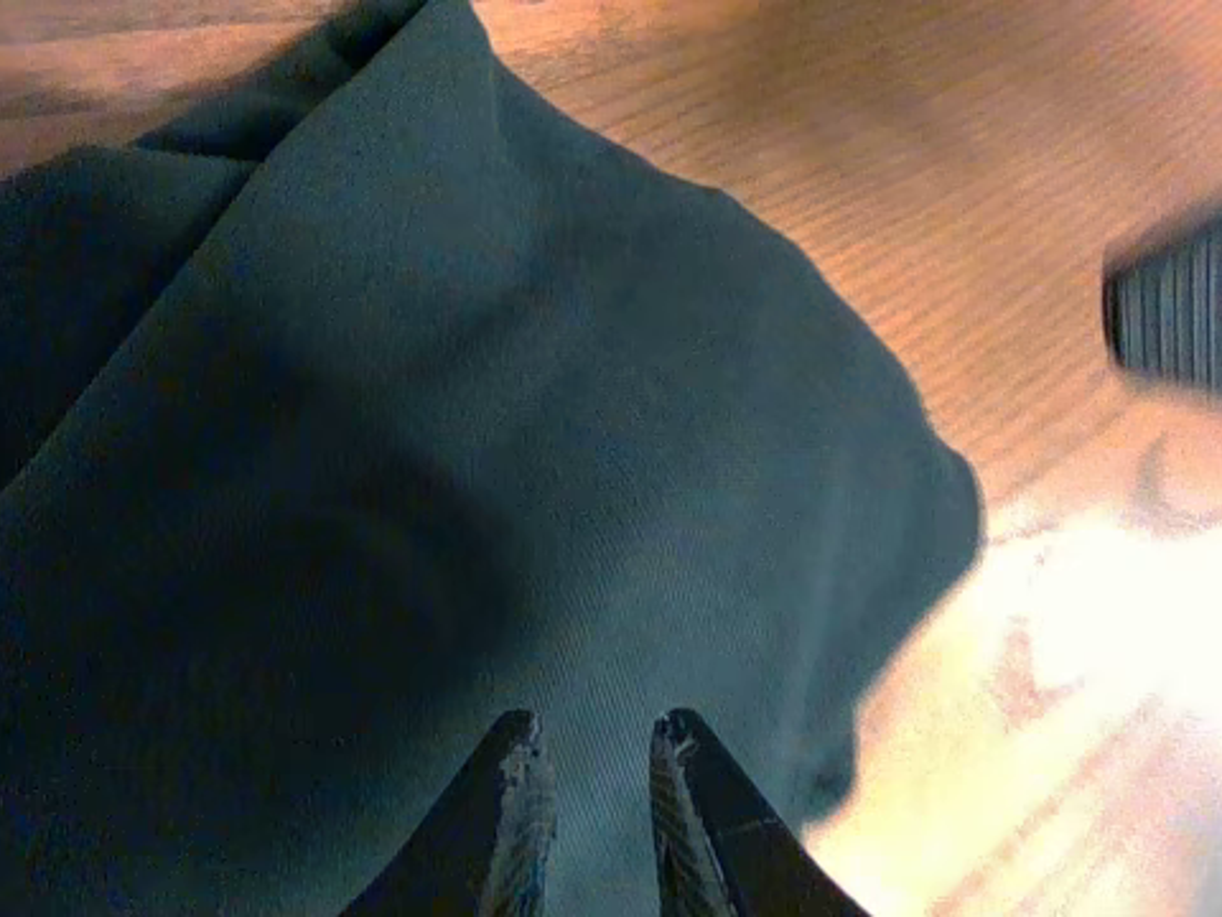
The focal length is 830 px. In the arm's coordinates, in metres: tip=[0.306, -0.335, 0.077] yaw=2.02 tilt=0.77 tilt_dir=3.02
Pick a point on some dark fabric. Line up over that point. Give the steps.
Dark fabric: at (367, 431)
Spot straight below the gripper: (418, 690)
Offset right in the image ≈ -0.012 m
Offset up in the image ≈ 0.051 m
Image right, in the arm's axes = (cos(yaw), sin(yaw)) = (cos(2.02), sin(2.02)) = (-0.434, 0.901)
Image up, in the arm's axes = (-sin(yaw), cos(yaw)) = (-0.901, -0.434)
Move = offset right · image right + offset up · image up = -0.012 · (-0.434, 0.901) + 0.051 · (-0.901, -0.434) = (-0.041, -0.033) m
New position = tip + move = (0.306, -0.335) + (-0.041, -0.033) = (0.265, -0.368) m
Length of the move = √((-0.041)² + (-0.033)²) = 0.053 m
Lined up already (within 0.02 m)? 0.053 ≥ 0.02, so no
